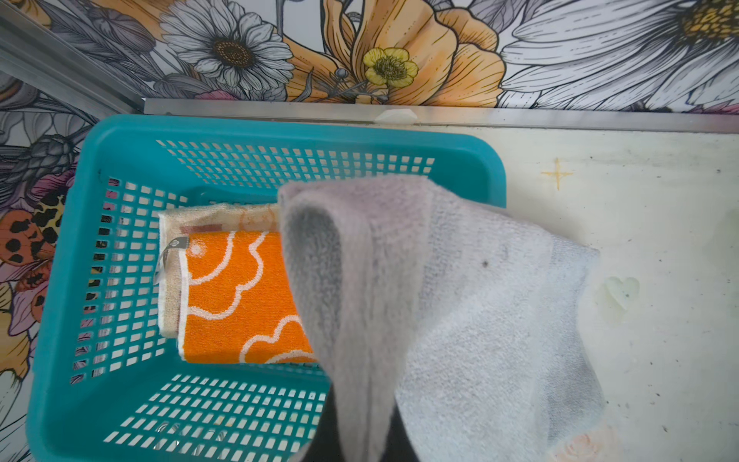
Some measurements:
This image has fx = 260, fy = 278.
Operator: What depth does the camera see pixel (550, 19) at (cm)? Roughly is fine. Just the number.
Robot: 22
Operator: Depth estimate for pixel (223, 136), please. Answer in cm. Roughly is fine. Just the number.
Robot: 22
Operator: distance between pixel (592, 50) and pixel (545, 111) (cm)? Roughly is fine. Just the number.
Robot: 9
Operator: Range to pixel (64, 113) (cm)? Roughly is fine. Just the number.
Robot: 30
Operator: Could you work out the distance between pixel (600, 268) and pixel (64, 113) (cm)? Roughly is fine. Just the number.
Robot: 63
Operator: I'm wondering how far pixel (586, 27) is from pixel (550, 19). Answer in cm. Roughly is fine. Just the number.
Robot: 3
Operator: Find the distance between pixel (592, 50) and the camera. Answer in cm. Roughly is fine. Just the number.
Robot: 24
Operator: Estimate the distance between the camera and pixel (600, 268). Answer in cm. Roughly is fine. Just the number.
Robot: 28
